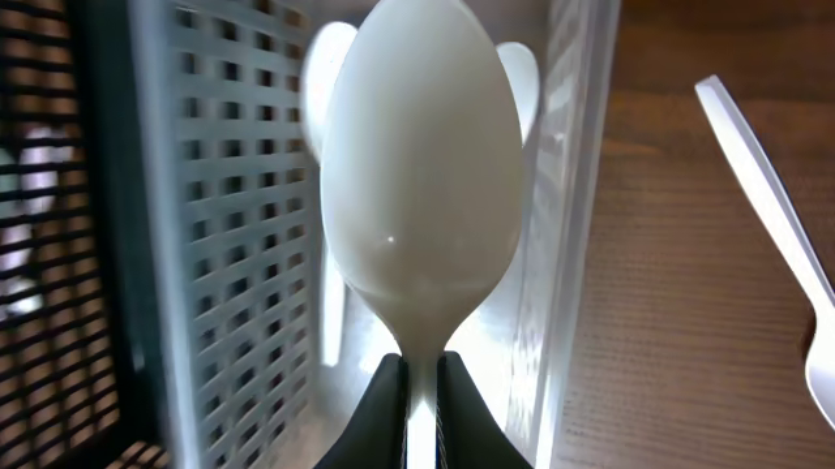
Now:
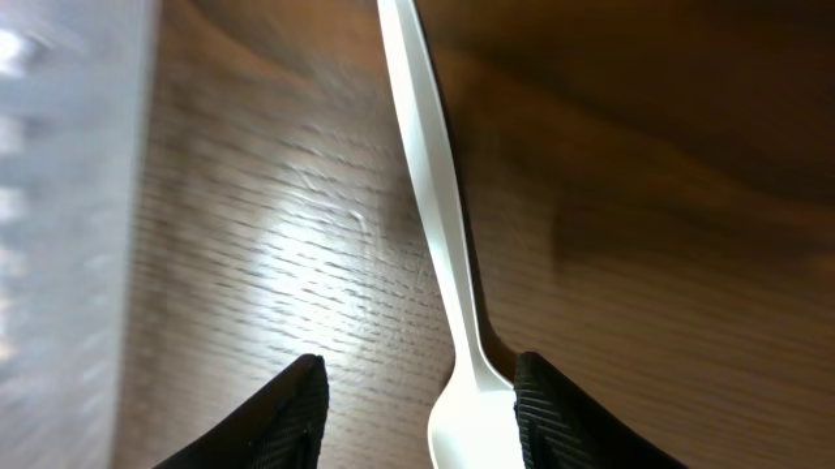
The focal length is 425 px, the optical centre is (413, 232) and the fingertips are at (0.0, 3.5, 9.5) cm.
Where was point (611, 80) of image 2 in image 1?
out of view
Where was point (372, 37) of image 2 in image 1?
[696, 115]
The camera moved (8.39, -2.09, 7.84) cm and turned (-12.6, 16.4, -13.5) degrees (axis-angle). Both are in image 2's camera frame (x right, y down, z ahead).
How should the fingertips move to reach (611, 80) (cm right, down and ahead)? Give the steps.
Match in image 1: out of view, so can't triangulate
Estimated depth: about 10.1 cm
Right of the camera = (x - centre x) * depth / focal length = (611 - 413) * 10.1 / 425 = 4.7 cm
Down from the camera = (y - centre y) * depth / focal length = (80 - 232) * 10.1 / 425 = -3.6 cm
From the fingertips = (right, down, depth) - fingertips = (4.7, -3.6, 10.1) - (0.0, 3.5, 9.5) = (4.7, -7.1, 0.6) cm
Between the fingers? no
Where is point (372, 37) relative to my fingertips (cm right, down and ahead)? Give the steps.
Match in image 1: (696, 115)
Lens distortion: small
Without the rotation = (696, 115) rotated by (12.6, -16.4, 13.5) degrees = (585, 85)
Parallax in x = 585 - 372 = 213 px
Pixels from centre = 585 - 413 = 172 px
Depth = (focal length * move right - pixels from centre * move ahead) / parallax = (425 * 8.39 - 172 * 7.84) / 213 = (3565.75 - 1348.48) / 213 = 2217.27 / 213 = 10.4 cm
Right of the camera = (x - centre x) * depth / focal length = (372 - 413) * 10.4 / 425 = -1.0 cm
Down from the camera = (y - centre y) * depth / focal length = (37 - 232) * 10.4 / 425 = -4.8 cm
From the fingertips = (right, down, depth) - fingertips = (-1.0, -4.8, 10.4) - (0.0, 3.5, 9.5) = (-1.0, -8.3, 0.9) cm
Between the fingers? no
